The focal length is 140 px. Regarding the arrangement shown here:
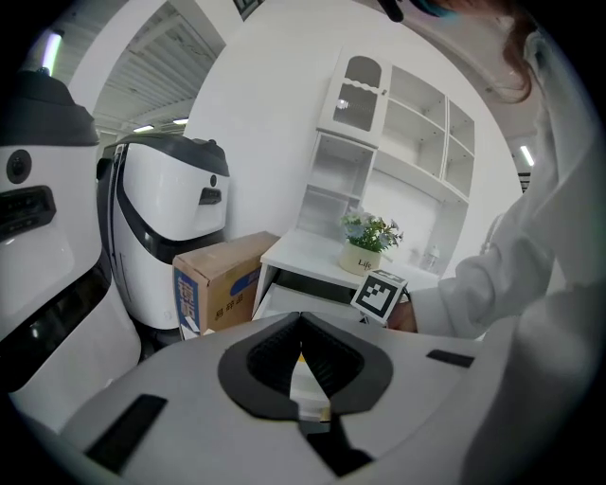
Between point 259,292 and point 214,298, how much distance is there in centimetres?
13.0

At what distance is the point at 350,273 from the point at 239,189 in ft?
2.847

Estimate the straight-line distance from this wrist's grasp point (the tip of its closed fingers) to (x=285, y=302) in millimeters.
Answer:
377

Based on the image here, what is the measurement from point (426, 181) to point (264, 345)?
99.6 centimetres

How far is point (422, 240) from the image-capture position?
0.841 metres

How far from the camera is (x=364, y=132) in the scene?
519 millimetres

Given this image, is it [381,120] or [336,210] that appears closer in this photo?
[381,120]

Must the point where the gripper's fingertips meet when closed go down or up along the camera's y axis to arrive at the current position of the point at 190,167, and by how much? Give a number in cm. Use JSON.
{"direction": "up", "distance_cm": 33.0}

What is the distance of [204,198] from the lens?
1.719 feet

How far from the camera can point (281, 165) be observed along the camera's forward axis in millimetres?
820

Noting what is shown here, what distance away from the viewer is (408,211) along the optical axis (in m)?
0.808

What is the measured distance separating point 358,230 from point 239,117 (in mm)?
1103

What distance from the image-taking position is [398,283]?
187 millimetres

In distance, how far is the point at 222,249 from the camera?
18.91 inches

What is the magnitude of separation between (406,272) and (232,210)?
1098 mm

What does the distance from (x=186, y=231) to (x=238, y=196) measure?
509mm

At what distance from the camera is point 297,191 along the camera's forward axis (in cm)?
85.0

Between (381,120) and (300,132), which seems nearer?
(381,120)

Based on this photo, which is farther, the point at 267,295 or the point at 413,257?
the point at 413,257

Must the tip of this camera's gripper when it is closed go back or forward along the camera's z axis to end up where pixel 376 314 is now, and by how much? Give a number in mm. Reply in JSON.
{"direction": "forward", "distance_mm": 80}

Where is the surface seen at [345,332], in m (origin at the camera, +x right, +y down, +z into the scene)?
(0.026, 0.052, 0.074)

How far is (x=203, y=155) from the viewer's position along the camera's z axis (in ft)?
1.464

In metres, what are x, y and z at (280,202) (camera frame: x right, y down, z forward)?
(-0.127, -0.259, 0.876)

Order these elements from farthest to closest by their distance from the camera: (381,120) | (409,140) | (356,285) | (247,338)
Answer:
(409,140), (381,120), (356,285), (247,338)

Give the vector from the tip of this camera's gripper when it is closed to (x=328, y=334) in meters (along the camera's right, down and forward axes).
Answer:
(0.008, 0.000, -0.036)

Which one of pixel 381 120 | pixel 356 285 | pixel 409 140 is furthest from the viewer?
pixel 409 140

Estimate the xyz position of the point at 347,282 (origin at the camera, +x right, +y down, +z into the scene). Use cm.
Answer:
(11.4, 9.8, 33.7)
